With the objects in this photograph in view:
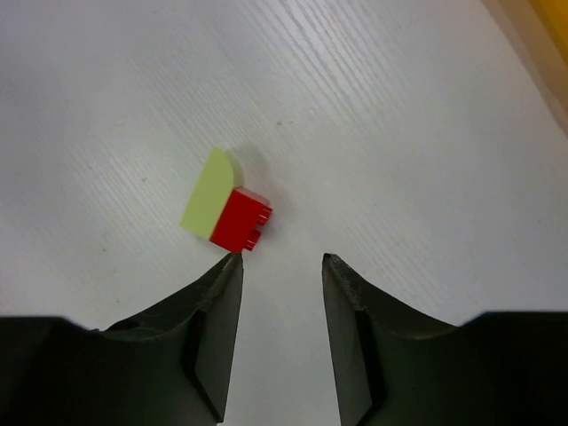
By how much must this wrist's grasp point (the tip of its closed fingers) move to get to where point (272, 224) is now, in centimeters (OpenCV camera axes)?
(-0.6, -1.2, 7.0)

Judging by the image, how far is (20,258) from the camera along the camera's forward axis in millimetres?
232

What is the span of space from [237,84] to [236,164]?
0.048m

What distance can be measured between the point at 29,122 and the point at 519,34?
30.1cm

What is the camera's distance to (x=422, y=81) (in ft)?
0.667

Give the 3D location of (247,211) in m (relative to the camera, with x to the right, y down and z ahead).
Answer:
(-0.018, 0.000, 0.189)

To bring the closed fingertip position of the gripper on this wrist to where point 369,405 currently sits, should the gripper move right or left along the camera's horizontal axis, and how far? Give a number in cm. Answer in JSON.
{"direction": "right", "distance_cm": 1.7}

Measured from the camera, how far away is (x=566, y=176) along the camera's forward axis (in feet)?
0.671

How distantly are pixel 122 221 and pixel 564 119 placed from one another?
10.84 inches

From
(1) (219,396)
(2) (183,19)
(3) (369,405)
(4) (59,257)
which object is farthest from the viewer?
(4) (59,257)

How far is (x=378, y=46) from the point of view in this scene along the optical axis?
203 millimetres

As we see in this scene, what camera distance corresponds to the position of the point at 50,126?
22.1 cm

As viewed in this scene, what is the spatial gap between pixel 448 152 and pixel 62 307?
26.9cm

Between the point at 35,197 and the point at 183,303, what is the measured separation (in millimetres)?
195

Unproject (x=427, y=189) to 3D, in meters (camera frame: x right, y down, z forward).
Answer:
(0.088, -0.013, 0.210)

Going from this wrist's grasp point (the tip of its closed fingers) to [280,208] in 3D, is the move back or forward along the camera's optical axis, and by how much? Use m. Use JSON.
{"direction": "forward", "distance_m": 0.068}

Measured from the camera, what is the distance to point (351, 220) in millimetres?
216

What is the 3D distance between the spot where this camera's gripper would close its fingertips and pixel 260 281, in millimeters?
80

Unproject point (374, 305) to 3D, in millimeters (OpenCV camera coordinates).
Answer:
(23, 24, 87)

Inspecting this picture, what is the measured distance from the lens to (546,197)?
0.207m

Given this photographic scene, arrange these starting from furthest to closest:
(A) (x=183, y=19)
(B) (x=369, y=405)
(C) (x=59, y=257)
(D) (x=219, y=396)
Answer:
1. (C) (x=59, y=257)
2. (A) (x=183, y=19)
3. (D) (x=219, y=396)
4. (B) (x=369, y=405)

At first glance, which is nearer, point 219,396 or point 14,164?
point 219,396

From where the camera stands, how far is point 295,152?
0.698 ft

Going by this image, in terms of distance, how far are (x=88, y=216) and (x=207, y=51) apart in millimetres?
129

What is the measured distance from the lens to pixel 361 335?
2.63 inches

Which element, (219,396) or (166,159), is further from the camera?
(166,159)

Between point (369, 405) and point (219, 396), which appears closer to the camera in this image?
point (369, 405)
